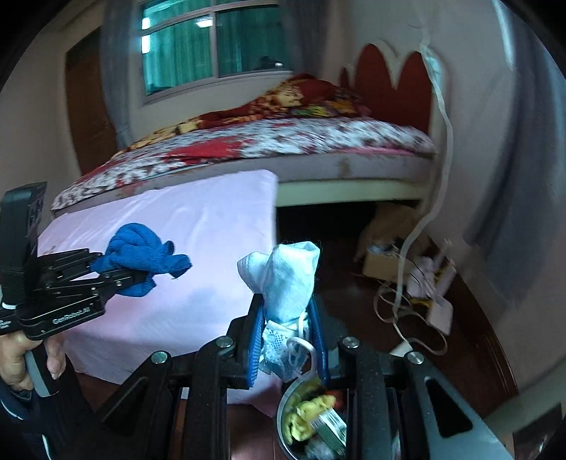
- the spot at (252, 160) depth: 68 centimetres
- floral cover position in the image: (283, 141)
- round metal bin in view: true
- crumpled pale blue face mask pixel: (286, 280)
